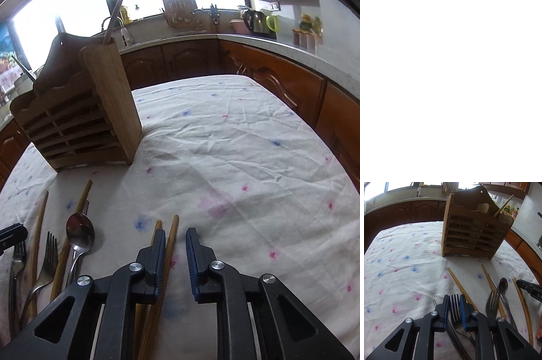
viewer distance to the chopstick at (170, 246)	11.8 cm
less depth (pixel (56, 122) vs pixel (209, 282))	pixel (209, 282)
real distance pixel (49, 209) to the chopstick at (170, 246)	16.3 cm
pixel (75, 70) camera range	10.6 cm
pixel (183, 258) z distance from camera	11.3 cm
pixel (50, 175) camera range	21.1 cm
